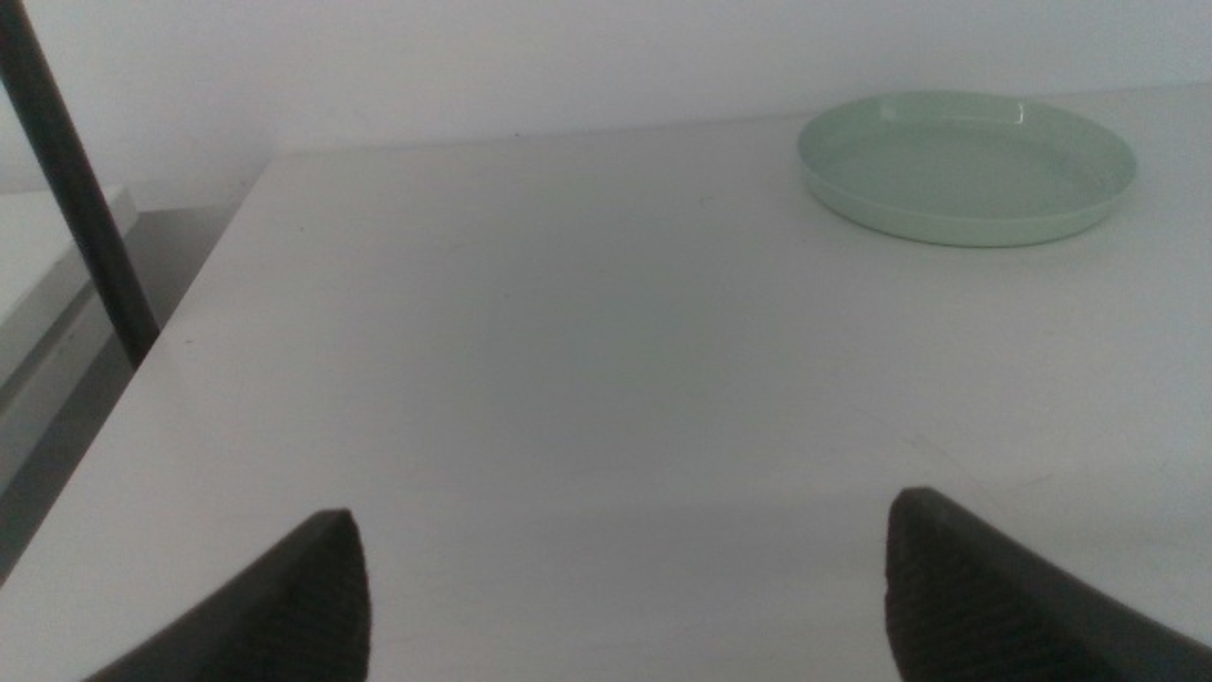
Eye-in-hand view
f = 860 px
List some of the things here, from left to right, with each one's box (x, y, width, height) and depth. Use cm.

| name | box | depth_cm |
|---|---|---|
| black pole | [0, 0, 159, 366] | 35.2 |
| light green plate | [799, 91, 337, 155] | 53.5 |

